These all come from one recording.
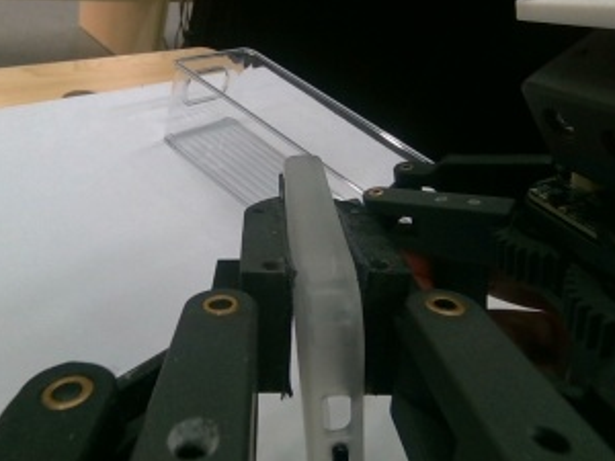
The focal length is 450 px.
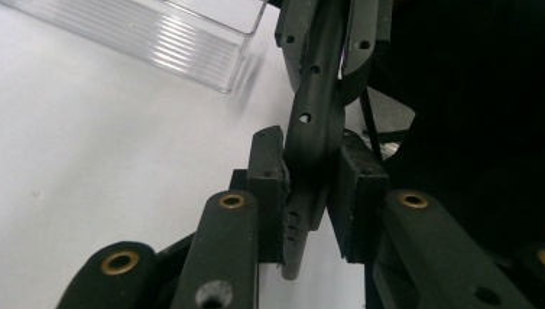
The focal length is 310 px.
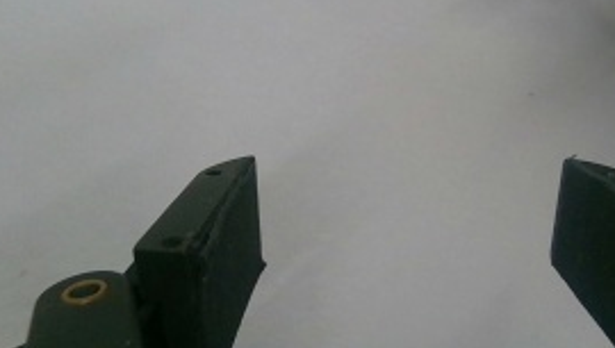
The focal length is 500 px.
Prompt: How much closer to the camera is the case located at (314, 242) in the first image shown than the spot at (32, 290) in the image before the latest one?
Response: 8.6 centimetres

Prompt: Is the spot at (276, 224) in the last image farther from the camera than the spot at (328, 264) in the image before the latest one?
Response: nope

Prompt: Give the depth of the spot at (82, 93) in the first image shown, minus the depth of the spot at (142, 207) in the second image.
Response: 20.7 centimetres

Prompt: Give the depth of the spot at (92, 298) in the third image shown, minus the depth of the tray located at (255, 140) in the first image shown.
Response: -36.2 centimetres

